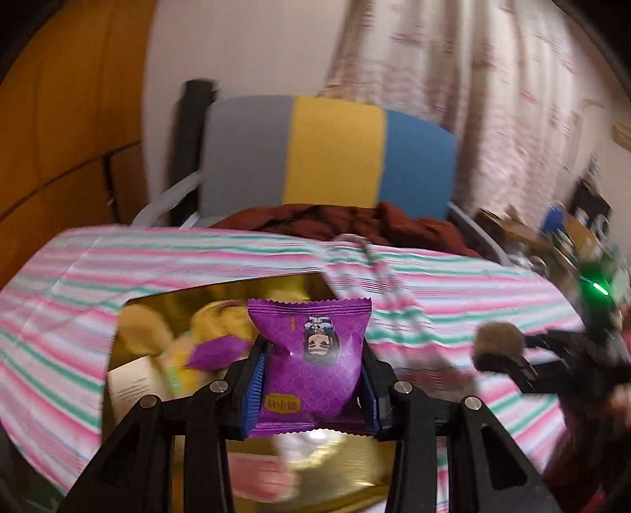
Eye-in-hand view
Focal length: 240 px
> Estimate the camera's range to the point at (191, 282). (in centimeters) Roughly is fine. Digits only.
36
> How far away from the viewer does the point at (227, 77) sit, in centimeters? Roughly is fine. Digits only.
84
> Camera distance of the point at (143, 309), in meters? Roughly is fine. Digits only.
0.22
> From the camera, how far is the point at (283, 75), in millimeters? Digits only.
859
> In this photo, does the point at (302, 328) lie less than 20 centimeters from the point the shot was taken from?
Yes.
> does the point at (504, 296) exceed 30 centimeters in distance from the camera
Yes.
